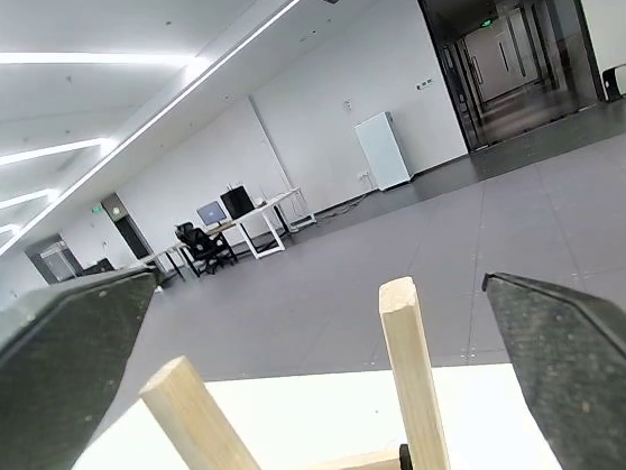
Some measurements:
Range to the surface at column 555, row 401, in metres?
0.065 metres
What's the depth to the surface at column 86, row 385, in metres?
0.068 metres
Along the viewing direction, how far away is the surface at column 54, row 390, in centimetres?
5.9 centimetres
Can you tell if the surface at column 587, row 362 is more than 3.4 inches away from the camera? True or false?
false
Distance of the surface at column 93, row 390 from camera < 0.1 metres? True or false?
true
